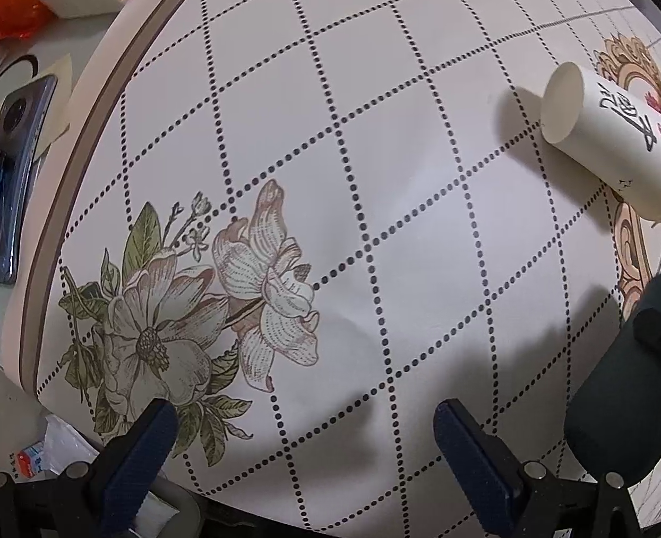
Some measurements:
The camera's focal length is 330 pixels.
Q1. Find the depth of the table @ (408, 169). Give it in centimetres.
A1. I'd estimate 15.0 cm.

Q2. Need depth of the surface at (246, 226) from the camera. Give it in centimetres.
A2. 14.8 cm, roughly.

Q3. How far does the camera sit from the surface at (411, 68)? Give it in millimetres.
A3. Close to 152 mm.

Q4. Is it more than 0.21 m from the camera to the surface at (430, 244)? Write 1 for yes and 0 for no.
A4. 0

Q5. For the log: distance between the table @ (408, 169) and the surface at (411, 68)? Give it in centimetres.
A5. Just about 6.3 cm.

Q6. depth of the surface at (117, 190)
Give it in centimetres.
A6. Its depth is about 14.6 cm.

